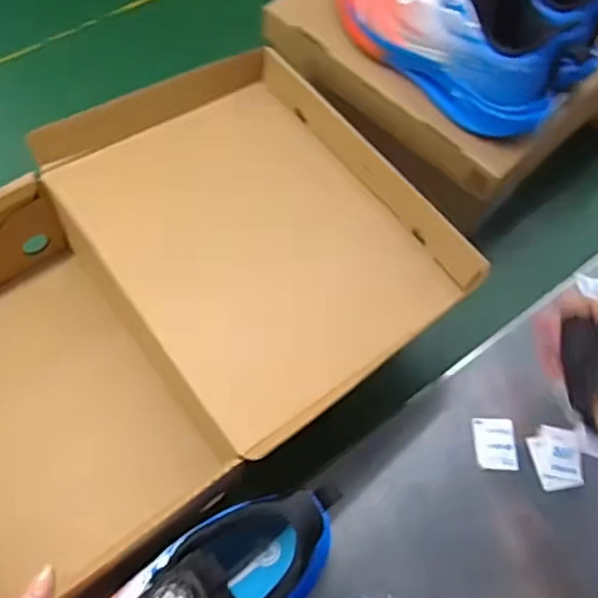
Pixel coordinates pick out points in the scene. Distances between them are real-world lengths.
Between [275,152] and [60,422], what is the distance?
382 millimetres

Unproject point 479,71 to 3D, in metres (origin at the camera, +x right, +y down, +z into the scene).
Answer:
(0.164, -0.207, 0.571)

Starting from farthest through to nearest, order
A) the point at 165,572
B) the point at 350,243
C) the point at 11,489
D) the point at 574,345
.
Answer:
the point at 11,489
the point at 350,243
the point at 574,345
the point at 165,572

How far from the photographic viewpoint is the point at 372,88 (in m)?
0.642

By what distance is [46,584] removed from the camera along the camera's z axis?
15.46 inches

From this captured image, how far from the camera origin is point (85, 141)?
1.922 ft

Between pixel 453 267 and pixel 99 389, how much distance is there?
0.422 m

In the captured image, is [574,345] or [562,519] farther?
[562,519]

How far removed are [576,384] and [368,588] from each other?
23.4 cm

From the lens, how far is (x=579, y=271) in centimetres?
66.2

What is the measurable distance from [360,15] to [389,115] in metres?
0.104

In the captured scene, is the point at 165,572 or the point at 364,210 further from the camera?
the point at 364,210

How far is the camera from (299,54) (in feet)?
2.154

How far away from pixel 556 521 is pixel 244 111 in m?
0.516

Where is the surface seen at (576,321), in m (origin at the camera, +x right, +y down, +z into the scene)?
(0.219, 0.018, 0.505)

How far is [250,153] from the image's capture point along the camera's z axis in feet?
2.095

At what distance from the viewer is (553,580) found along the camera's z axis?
66.2cm

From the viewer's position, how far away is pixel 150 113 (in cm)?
61.0

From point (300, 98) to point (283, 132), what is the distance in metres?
0.039

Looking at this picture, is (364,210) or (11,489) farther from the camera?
(11,489)

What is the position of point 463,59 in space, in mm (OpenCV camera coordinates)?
(149, -217, 568)

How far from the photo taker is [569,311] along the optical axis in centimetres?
51.3

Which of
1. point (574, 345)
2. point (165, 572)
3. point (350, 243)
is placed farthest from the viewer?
point (350, 243)
